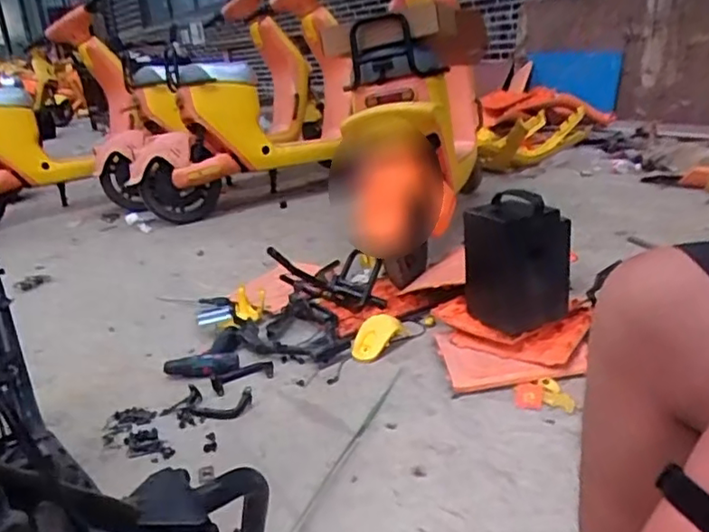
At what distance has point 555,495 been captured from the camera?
3.349 ft

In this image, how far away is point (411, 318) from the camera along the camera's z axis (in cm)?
167.7

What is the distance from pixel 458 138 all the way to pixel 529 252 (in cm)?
90.1

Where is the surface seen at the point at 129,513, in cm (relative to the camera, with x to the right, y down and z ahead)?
(-13.5, 14.9, 37.2)

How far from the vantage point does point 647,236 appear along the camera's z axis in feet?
7.051

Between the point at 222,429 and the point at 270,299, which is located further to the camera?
the point at 270,299

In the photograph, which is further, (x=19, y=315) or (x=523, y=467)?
(x=19, y=315)

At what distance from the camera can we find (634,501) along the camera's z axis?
53.1 cm

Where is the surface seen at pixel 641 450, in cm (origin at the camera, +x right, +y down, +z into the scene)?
(23.6, 15.1, 52.1)

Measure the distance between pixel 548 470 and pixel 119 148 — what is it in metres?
2.219

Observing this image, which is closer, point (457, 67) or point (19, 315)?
point (19, 315)

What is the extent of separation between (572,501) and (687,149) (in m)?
1.971

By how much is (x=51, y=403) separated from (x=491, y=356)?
1.012 m

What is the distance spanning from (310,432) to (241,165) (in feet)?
5.405

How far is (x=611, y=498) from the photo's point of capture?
0.546 metres

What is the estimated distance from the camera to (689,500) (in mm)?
430

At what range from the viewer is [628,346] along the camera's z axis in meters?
0.518

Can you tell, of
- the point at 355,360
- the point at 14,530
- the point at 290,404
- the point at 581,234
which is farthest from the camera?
the point at 581,234

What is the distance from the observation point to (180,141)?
2.461 metres

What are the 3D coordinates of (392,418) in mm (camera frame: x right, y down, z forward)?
(77, 306, 1259)

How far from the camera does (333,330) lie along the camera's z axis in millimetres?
1583

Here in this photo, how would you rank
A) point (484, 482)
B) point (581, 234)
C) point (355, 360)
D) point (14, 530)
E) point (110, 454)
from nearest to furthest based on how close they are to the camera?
1. point (14, 530)
2. point (484, 482)
3. point (110, 454)
4. point (355, 360)
5. point (581, 234)

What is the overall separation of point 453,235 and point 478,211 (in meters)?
0.572
